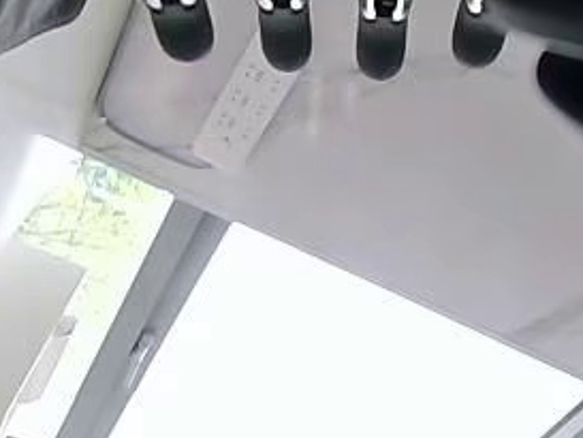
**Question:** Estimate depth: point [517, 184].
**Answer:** 0.879 metres

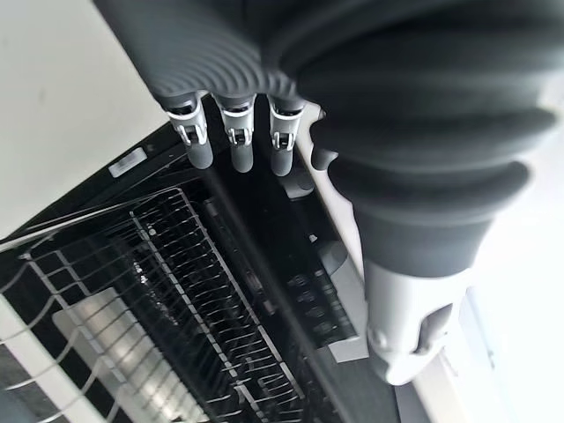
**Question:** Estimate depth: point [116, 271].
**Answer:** 0.382 metres

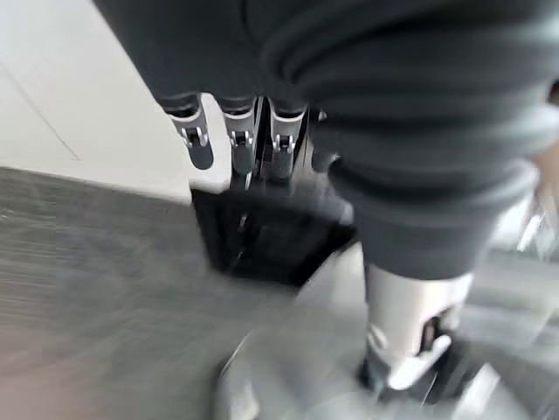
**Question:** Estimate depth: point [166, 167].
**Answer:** 0.637 metres

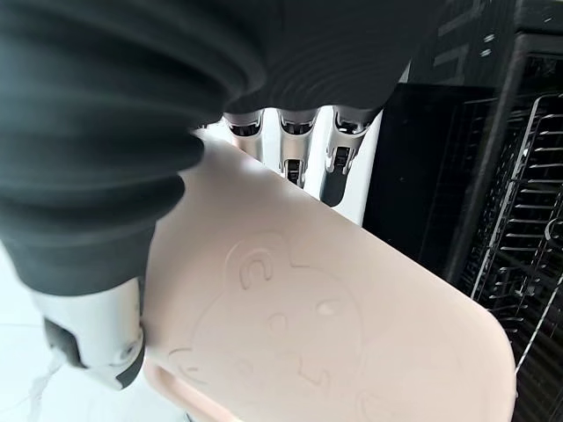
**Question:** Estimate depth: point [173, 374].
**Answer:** 0.100 metres

